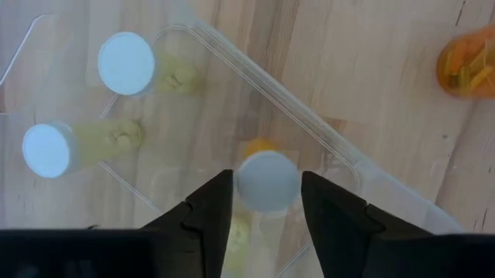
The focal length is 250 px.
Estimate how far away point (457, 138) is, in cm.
15.6
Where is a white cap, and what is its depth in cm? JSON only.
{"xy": [126, 57], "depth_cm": 10.6}
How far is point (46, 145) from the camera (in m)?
0.117
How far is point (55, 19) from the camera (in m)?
0.173
